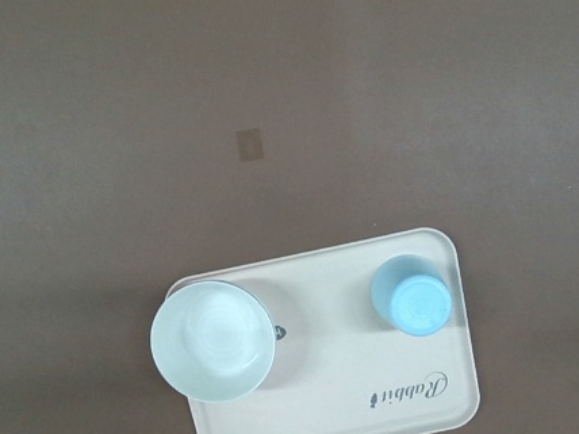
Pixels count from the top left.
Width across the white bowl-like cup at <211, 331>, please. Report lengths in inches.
Looks like 4.7 inches.
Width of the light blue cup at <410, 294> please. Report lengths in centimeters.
Maybe 6.4 centimeters.
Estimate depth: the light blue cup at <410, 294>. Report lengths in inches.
Maybe 18.2 inches.
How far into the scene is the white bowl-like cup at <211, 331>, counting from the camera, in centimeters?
That's 54.1 centimeters.
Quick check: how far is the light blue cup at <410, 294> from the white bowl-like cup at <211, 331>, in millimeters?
The distance is about 209 millimeters.
